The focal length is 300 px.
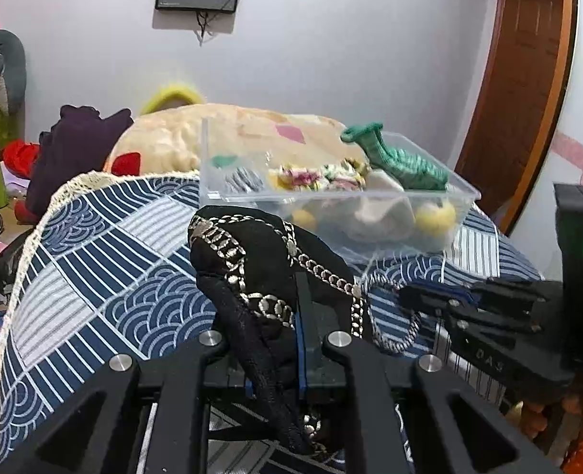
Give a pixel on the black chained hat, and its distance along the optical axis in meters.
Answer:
[272,282], 0.096 meters

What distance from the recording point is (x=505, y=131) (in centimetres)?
163.8

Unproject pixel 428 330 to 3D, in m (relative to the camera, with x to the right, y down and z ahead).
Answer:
(0.106, 0.074, 0.203)

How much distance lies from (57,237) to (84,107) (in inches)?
28.29

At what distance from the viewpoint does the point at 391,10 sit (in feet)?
4.33

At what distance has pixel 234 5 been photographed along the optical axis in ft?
3.49

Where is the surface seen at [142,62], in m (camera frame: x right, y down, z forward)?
(-0.747, -0.865, 1.151)

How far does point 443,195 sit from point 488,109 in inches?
89.07

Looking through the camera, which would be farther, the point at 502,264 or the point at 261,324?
the point at 502,264

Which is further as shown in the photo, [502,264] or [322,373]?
[502,264]

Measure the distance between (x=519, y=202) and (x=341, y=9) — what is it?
138.7 cm

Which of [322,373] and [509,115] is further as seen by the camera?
[509,115]

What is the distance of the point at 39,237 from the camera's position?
8.66 inches

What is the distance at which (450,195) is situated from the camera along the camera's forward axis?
23.2cm

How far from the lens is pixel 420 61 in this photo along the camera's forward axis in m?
1.59

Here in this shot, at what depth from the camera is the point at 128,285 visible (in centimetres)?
20.0

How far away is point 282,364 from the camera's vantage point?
77mm

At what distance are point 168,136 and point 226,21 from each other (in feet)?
3.21
